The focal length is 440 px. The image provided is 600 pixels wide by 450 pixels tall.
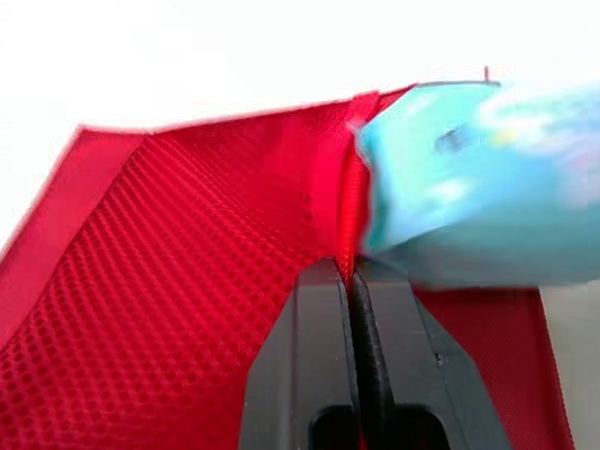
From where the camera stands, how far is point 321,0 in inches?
12.21

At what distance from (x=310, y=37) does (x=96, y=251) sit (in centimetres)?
19.4

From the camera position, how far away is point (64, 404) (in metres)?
0.10

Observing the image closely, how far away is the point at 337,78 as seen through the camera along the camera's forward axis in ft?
0.75

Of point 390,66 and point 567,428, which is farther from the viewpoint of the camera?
point 390,66

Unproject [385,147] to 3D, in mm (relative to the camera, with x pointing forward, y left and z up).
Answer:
(103, -20, 18)

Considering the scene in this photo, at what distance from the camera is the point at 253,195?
13.6 centimetres

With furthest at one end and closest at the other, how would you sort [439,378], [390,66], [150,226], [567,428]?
[390,66] → [150,226] → [567,428] → [439,378]

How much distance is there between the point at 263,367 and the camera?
0.210 feet

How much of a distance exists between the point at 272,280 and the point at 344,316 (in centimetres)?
4.4

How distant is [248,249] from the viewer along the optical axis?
0.12 m

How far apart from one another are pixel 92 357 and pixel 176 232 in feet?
0.14

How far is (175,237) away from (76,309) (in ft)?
0.11

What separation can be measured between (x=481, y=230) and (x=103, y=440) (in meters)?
0.09

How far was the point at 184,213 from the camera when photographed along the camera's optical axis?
137mm

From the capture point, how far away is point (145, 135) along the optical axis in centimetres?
16.4

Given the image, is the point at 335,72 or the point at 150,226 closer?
the point at 150,226

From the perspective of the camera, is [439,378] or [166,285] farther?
[166,285]

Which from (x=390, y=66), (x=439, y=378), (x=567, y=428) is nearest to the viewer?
(x=439, y=378)

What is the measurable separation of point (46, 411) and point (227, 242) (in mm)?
60

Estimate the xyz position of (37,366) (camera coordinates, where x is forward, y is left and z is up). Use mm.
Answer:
(110, 66, -36)

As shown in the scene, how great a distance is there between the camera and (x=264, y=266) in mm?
116

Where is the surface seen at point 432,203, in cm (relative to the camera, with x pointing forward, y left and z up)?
(8.8, -2.6, 0.4)
